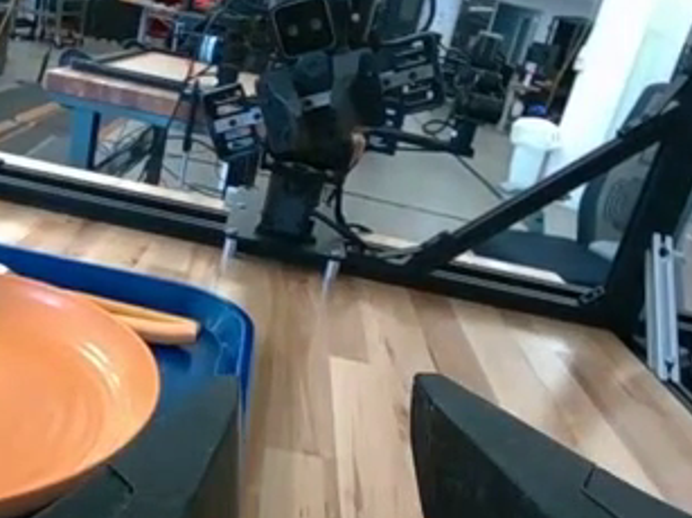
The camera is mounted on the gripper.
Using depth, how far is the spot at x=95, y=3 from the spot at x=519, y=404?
4.78m.
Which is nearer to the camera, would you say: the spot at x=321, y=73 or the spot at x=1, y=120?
The spot at x=321, y=73.
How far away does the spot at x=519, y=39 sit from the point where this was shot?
4.73m.
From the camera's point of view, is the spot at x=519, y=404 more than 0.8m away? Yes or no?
No.
